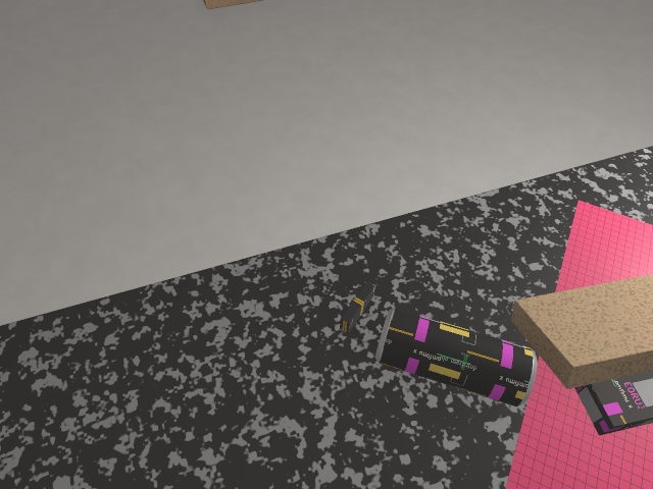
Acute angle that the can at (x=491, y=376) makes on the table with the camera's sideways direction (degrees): 18
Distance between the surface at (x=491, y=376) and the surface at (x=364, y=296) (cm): 13.7
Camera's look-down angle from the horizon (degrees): 54
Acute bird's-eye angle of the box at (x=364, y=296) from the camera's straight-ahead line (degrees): 31
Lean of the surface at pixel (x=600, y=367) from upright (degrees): 23
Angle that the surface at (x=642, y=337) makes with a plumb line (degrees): 67
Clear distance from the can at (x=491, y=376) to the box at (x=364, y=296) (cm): 2.6
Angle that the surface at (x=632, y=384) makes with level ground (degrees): 0
